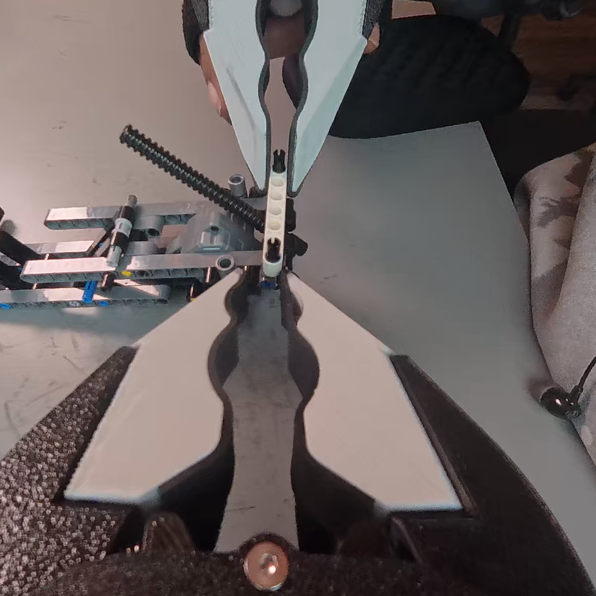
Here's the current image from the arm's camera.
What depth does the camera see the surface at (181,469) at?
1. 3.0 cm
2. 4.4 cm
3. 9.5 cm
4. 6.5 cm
4
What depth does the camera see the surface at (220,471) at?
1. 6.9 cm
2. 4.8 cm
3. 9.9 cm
1
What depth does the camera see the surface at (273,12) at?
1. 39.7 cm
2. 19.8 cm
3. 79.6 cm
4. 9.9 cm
2
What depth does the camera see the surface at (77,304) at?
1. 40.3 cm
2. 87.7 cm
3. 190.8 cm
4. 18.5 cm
4
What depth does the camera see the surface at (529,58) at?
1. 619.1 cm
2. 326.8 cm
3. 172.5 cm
3
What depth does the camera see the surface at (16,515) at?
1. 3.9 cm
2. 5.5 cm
2
